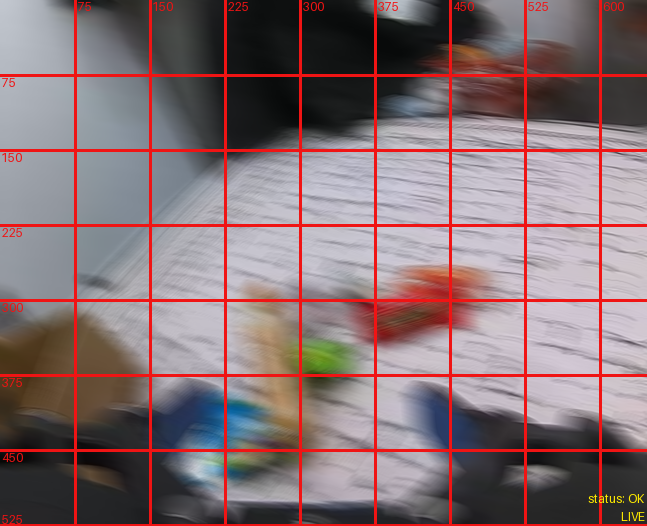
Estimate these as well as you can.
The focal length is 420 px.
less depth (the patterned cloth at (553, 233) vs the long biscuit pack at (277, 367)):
The long biscuit pack.
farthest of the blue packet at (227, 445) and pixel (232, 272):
Pixel (232, 272).
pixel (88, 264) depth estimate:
1305 mm.
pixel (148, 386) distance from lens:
344 mm.
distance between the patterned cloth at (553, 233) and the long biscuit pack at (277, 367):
232 mm.
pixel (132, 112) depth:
1357 mm.
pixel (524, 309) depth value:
254 mm.
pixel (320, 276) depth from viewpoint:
364 mm.
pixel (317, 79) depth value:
520 mm.
